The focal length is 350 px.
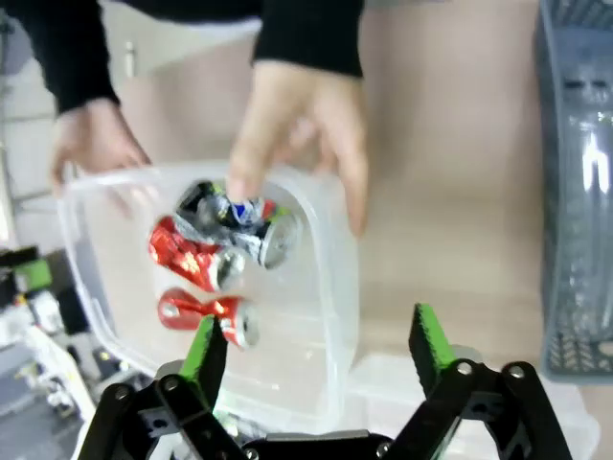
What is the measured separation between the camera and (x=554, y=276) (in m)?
0.200

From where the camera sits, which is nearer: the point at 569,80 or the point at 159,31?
the point at 569,80

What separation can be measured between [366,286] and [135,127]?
1.519 feet

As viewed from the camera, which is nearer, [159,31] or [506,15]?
[506,15]

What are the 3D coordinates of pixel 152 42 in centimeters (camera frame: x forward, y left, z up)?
(147.5, 79.5, 100.3)

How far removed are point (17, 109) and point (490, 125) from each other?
3.450 metres

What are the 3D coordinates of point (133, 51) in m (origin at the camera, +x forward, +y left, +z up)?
(1.546, 0.947, 1.016)

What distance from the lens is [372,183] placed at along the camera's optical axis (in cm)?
37.3

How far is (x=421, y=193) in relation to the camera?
13.77 inches

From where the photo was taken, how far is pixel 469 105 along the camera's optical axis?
0.984 feet

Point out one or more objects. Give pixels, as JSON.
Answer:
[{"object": "cans", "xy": [205, 312]}]

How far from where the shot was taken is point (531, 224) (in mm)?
302

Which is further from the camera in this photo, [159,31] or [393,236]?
[159,31]

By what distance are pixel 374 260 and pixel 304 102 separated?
227mm

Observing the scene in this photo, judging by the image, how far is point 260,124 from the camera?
0.213 m

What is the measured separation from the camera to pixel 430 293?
374mm

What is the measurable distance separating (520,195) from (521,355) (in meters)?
0.187

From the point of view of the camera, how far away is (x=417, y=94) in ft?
1.055
